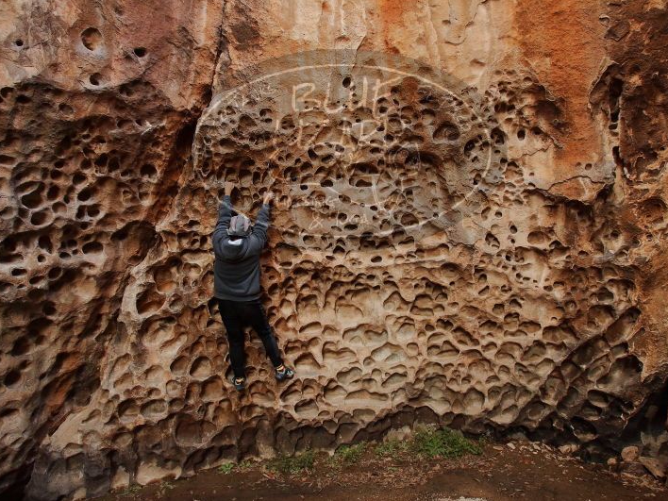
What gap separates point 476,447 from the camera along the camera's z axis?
4098 mm

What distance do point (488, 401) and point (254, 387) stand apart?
1.82 meters

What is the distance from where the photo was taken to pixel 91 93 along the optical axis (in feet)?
12.0

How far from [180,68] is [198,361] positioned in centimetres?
217

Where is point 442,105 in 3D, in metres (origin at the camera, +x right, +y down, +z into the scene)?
(0.80, -1.07, 3.90)

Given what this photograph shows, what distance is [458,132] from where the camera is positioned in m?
3.92

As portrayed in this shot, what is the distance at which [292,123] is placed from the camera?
390 cm

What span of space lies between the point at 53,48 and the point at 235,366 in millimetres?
2500

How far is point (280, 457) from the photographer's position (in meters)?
4.15

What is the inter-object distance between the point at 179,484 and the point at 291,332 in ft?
4.52

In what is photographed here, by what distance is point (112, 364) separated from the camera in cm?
396

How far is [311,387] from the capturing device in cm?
413

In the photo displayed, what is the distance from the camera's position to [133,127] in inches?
149

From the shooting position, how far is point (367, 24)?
3869mm

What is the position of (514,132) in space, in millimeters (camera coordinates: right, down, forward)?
(1329, -867, 3890)

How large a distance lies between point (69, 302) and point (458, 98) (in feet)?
10.4

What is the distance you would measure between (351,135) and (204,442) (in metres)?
2.56

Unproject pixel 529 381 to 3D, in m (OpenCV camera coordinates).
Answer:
(1.50, 1.01, 4.05)
